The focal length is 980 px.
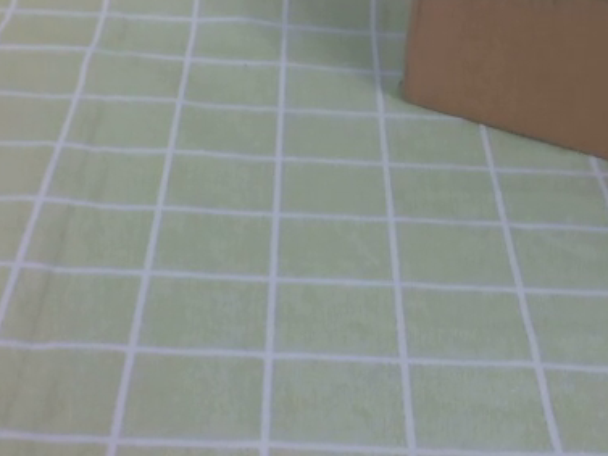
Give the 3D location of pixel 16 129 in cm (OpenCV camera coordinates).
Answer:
(-12.9, -4.4, 44.7)

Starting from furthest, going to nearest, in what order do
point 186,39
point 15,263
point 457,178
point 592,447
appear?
point 186,39, point 457,178, point 15,263, point 592,447

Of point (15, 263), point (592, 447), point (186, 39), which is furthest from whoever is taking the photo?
point (186, 39)

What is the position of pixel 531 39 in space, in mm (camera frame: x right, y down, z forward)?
(99, -83, 430)

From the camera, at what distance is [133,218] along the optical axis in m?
0.40

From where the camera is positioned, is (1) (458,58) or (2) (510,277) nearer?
(2) (510,277)

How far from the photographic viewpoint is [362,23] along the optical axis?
1.761 ft

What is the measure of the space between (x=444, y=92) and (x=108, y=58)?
168 mm

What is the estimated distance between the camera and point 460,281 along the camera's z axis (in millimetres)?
382

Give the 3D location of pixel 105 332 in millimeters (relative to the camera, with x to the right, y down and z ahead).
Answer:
(-71, 38, 353)

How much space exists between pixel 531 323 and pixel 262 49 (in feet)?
0.73

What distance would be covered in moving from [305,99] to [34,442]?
0.746ft

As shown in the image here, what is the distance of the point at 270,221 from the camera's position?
405 millimetres

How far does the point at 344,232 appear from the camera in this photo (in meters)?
0.40

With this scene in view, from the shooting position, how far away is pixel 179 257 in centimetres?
38.6

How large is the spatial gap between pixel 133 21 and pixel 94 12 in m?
0.02

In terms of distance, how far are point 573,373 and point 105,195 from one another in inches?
7.95

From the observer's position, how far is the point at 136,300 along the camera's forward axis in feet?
1.20

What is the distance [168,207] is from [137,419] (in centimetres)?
11.2

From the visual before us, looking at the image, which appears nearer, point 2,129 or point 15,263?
point 15,263

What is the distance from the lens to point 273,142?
0.45 meters

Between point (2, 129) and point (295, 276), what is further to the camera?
point (2, 129)

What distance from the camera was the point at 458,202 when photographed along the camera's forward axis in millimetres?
421
